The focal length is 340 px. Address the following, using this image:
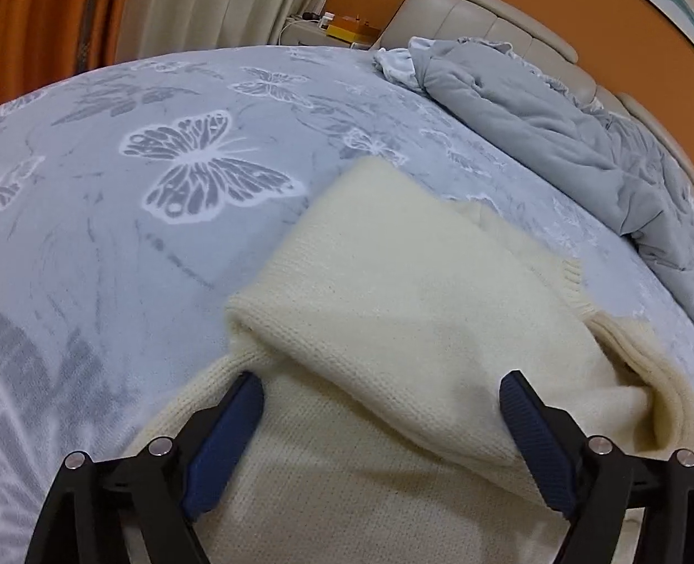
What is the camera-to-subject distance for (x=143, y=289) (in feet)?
0.400

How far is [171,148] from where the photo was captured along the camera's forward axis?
0.631 feet

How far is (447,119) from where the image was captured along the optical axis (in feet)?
1.894

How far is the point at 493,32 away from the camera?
104.6cm

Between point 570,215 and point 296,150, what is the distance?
0.491m

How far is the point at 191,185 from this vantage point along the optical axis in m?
0.175

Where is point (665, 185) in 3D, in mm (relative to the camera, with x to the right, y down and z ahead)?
(1313, -414, 919)

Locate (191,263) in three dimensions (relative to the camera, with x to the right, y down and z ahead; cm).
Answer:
(-6.9, -0.8, 14.0)

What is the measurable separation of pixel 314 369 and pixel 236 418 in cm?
2.9

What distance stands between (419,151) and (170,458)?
36.6 centimetres

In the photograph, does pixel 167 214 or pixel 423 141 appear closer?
pixel 167 214

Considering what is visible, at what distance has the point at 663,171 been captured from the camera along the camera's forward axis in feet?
3.048

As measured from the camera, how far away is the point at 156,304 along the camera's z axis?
0.120 meters

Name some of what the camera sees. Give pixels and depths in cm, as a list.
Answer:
- crumpled grey duvet (575, 128): 73.5 cm
- beige headboard (503, 16): 104.4 cm
- bed (103, 189): 14.6 cm
- cream knitted cardigan (408, 322): 12.9 cm

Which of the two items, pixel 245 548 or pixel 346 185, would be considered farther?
pixel 346 185

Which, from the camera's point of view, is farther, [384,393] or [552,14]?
[552,14]

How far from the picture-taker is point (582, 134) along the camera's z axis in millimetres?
811

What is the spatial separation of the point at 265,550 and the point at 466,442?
0.238ft
